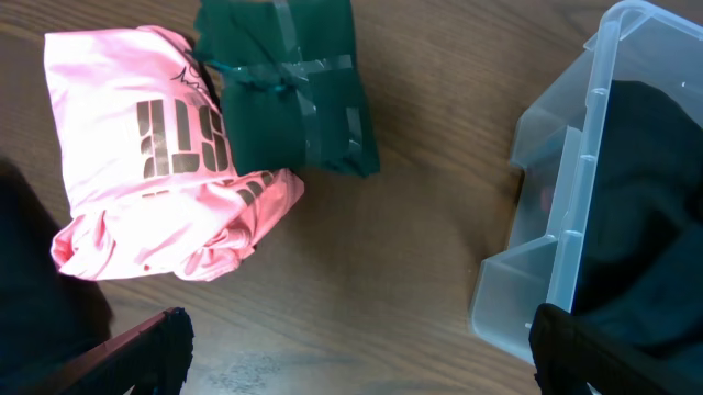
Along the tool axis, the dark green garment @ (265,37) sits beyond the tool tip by 10.1 inches.
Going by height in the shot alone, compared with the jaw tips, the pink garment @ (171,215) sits higher.
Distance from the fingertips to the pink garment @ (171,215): 8.4 inches.
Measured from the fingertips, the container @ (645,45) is 12.6 inches away.
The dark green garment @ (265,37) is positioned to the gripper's left.
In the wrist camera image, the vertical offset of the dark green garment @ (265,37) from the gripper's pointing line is 2.4 inches up.
